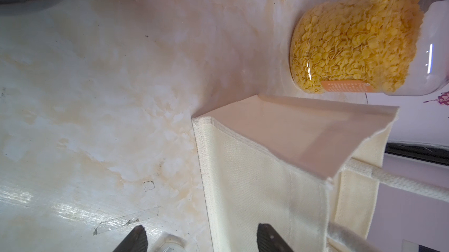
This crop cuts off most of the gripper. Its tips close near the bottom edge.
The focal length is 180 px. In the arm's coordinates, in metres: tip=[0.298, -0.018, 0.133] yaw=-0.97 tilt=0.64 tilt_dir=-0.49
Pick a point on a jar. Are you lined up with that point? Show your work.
Jar: pixel (368, 45)
Going straight down, the gripper lands at: (138, 168)
Gap right in the image ≈ 0.255 m
Gap up in the image ≈ 0.130 m
Image right, in the arm's axes = (cos(yaw), sin(yaw)) = (cos(-0.97), sin(-0.97)) = (0.565, -0.825)
Image up, in the arm's axes = (-sin(yaw), cos(yaw)) = (0.825, 0.565)
Move = gap right × image right + gap up × image up = 0.255 × (0.565, -0.825) + 0.130 × (0.825, 0.565) = (0.251, -0.137) m
New position = tip + move = (0.298, -0.018) + (0.251, -0.137) = (0.549, -0.155) m
Distance to move = √(0.251² + (-0.137)²) = 0.286 m
Lined up (within 0.02 m)? 0.286 ≥ 0.02, so no
